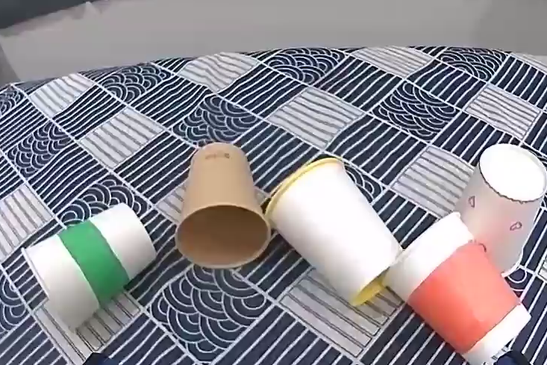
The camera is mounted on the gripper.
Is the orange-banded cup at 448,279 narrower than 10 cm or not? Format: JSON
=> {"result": true}
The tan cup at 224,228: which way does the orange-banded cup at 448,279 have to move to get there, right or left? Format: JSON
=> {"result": "left"}
